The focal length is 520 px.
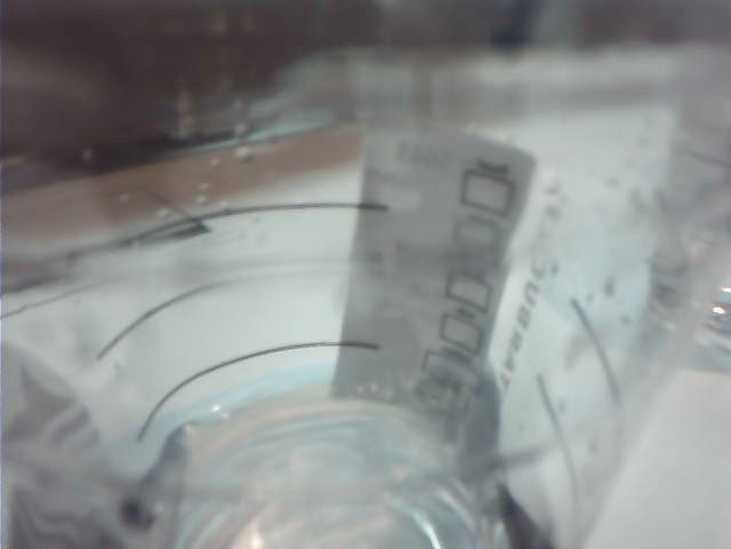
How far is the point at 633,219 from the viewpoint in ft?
1.007

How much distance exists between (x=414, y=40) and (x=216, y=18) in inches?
7.73

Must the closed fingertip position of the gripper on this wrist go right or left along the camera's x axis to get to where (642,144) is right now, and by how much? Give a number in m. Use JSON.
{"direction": "right", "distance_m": 0.218}

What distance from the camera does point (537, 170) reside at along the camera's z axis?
14.49 inches

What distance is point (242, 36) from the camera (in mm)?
385

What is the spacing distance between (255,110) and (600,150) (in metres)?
0.275

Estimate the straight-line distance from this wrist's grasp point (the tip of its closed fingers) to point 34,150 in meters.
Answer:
0.342

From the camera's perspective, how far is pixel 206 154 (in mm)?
401

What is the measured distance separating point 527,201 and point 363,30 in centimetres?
23.0

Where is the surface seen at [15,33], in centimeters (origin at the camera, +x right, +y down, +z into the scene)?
(-20.8, -14.0, 29.8)

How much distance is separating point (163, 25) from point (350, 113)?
16.8cm

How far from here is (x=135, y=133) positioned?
1.225 feet

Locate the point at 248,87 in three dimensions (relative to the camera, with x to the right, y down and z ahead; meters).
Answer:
(-0.100, -0.148, 0.409)

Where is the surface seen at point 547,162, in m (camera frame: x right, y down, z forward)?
(0.126, -0.083, 0.380)

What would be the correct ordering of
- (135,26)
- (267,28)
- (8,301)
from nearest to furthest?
1. (8,301)
2. (135,26)
3. (267,28)

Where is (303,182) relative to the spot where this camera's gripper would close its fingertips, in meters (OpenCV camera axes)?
(-0.041, -0.103, 0.264)

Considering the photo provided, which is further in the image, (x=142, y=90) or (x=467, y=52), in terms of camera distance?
(x=467, y=52)

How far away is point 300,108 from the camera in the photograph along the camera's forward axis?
0.446m

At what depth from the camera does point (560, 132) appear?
0.430m

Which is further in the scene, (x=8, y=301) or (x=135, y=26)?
(x=135, y=26)

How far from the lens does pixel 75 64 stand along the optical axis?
0.326 meters

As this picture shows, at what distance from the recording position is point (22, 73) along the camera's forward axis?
311mm

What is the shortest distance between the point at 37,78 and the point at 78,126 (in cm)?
3.7

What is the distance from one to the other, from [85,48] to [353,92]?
0.214 meters

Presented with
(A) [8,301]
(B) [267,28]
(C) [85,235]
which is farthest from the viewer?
(B) [267,28]

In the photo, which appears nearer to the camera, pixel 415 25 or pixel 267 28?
pixel 267 28
